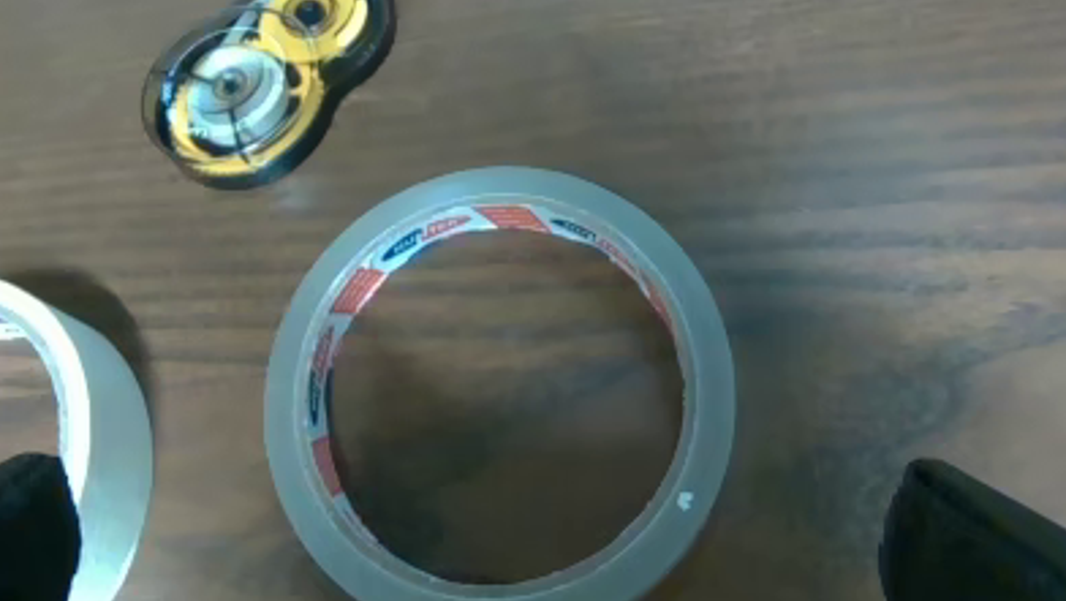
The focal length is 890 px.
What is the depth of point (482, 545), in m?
0.172
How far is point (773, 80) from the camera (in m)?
0.204
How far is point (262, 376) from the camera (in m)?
0.199
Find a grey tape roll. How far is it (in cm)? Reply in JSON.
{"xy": [504, 197], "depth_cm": 19.3}
